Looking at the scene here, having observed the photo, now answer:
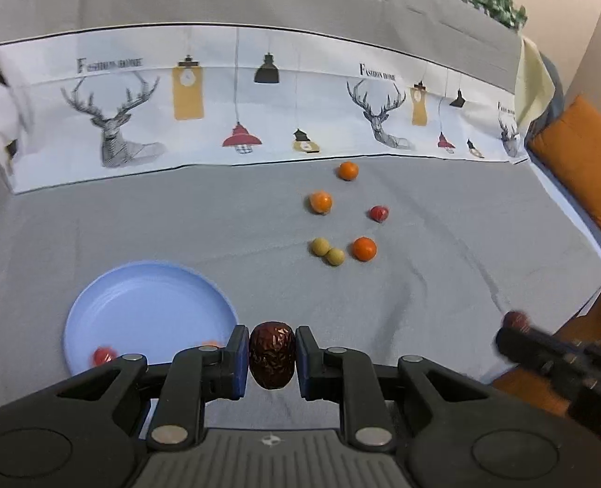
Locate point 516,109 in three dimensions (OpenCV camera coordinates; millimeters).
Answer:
(824, -506, 1054)

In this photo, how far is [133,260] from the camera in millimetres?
423

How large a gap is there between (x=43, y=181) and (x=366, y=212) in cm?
57.9

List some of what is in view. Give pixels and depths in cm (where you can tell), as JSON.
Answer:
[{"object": "printed band", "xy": [238, 98]}, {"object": "plate", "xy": [144, 298], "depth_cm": 38.2}, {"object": "bed", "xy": [191, 228], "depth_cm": 48.8}]

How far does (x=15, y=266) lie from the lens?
35.2cm

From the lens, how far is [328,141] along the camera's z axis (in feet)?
2.44

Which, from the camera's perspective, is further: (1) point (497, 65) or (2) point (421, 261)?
(1) point (497, 65)

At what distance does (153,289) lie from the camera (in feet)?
1.29

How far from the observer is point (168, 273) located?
15.92 inches

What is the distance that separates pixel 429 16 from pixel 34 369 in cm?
109.1

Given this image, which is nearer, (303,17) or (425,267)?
(425,267)

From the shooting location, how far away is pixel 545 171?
1.13 metres

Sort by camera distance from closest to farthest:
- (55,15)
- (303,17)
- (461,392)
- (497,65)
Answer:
(461,392) → (55,15) → (303,17) → (497,65)

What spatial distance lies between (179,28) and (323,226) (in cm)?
46.4

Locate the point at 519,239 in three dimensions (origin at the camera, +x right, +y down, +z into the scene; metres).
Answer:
(0.525, -0.012, 0.710)

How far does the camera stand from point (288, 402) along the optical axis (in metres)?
0.35

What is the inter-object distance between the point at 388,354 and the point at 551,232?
734 mm

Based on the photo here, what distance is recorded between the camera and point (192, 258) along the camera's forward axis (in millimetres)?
454
